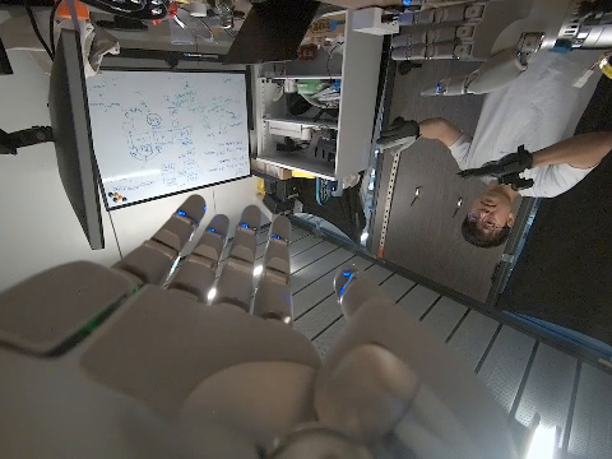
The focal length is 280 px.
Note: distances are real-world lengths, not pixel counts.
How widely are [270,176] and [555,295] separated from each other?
211.9 centimetres

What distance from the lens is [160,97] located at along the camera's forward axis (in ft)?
5.869

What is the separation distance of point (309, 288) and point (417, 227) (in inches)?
37.77

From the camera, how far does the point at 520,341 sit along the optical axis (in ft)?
6.207

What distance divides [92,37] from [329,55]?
57.34 inches

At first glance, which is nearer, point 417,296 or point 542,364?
point 542,364

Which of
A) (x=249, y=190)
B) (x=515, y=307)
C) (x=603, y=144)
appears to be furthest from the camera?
(x=249, y=190)

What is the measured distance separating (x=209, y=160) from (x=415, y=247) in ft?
5.787

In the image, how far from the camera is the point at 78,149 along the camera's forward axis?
50.2 cm

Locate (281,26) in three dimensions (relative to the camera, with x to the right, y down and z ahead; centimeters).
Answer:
(-6.7, -48.2, 73.3)

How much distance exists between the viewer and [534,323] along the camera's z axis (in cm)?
191.0

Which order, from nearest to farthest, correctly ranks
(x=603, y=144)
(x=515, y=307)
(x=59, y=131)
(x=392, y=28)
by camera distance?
(x=59, y=131), (x=392, y=28), (x=603, y=144), (x=515, y=307)

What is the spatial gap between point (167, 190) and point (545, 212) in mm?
2413

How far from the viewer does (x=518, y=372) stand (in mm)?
1686

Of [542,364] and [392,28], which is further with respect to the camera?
[542,364]

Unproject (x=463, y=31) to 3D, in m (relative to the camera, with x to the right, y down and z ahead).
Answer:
(0.240, -0.282, 0.463)

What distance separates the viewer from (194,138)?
2.032 metres

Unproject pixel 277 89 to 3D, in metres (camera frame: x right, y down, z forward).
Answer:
(-0.254, -1.089, 2.399)

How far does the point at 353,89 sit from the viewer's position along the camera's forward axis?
1.877 metres

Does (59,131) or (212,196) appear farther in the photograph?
(212,196)

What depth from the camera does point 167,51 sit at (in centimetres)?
176.3

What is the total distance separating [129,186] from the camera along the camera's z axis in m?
1.821

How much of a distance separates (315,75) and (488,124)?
1.116m
